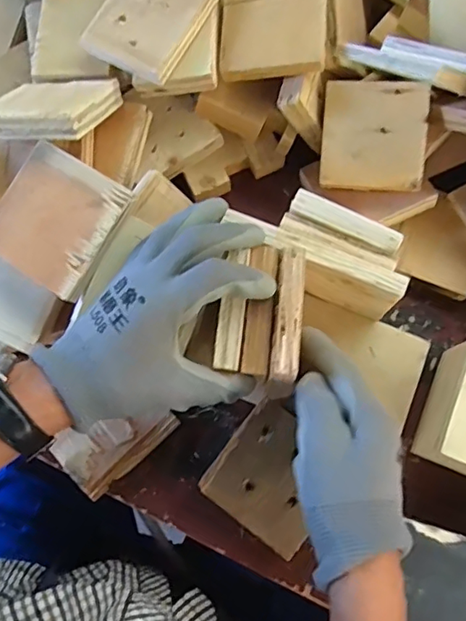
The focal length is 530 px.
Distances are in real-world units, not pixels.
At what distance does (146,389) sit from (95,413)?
0.113 feet

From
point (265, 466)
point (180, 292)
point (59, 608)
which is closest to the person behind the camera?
point (180, 292)

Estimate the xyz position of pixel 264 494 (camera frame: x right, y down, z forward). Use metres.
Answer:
(0.024, 0.143, 0.415)

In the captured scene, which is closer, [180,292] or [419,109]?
[180,292]

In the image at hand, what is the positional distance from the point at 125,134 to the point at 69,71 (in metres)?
0.072

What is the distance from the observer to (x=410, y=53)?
15.20 inches

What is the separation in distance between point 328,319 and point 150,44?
0.874 feet

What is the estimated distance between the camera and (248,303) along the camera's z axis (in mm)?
367

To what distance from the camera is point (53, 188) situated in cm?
38.9

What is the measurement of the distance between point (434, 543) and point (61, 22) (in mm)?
526

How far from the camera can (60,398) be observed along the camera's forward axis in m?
0.329

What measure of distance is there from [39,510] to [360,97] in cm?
48.3

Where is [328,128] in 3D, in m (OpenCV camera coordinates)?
(0.080, -0.153, 0.444)

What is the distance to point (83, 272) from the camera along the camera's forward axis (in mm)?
382

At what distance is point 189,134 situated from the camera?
47.5 cm

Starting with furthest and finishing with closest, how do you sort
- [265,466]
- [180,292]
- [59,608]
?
1. [265,466]
2. [59,608]
3. [180,292]

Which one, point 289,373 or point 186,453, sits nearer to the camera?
point 289,373

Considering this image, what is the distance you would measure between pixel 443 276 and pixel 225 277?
0.734 feet

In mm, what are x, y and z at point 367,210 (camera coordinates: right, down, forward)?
(117, -87, 461)

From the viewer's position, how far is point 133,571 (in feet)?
1.495

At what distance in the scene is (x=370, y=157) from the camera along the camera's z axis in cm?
44.0

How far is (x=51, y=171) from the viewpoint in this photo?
392 mm

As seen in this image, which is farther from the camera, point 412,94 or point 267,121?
point 267,121
